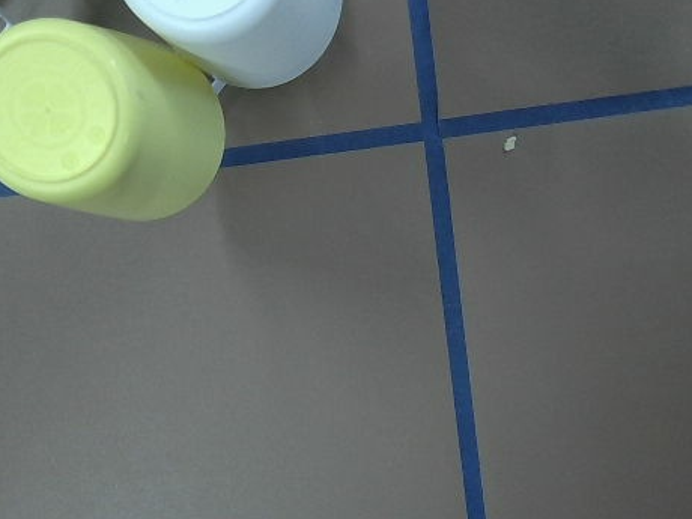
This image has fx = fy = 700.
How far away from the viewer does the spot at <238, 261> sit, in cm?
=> Somewhere near 37.3 cm.
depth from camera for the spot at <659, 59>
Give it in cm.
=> Maybe 34.9 cm.
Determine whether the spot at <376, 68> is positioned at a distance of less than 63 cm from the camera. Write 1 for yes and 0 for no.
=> 1
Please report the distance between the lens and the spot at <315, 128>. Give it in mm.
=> Roughly 364 mm.
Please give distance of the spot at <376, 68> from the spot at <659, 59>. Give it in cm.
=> Straight line: 14.1 cm.
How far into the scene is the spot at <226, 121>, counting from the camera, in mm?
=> Its depth is about 367 mm.
